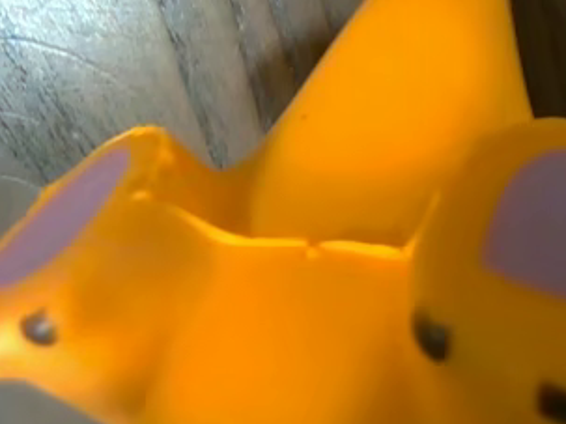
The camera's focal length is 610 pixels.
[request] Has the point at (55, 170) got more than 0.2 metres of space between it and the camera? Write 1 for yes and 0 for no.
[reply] 0
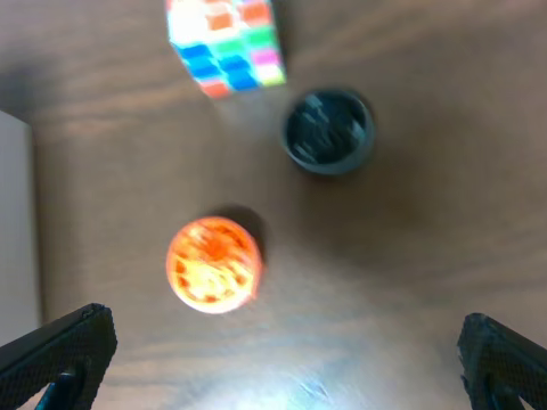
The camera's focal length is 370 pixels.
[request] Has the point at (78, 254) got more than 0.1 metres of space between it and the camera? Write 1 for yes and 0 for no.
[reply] 1
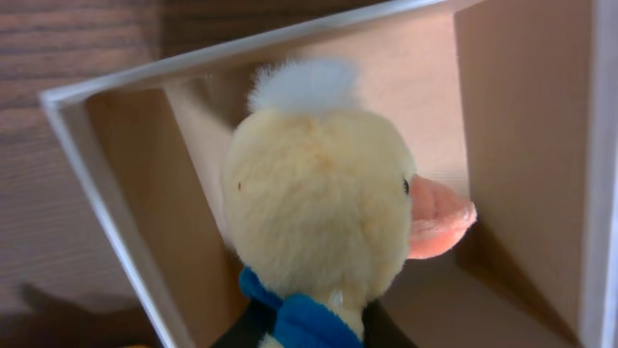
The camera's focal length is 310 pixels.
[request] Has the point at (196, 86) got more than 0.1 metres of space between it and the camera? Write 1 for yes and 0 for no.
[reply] 1
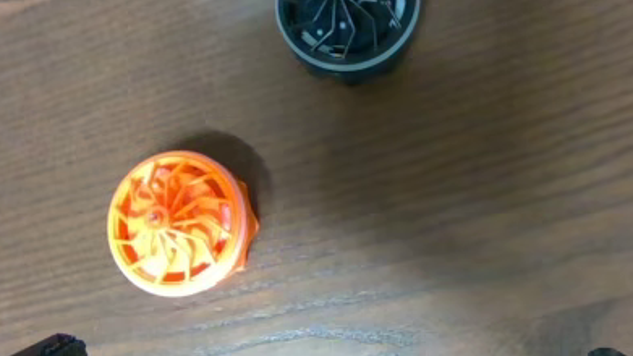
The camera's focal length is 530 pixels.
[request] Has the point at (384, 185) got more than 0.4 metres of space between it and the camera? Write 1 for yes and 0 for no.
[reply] 0
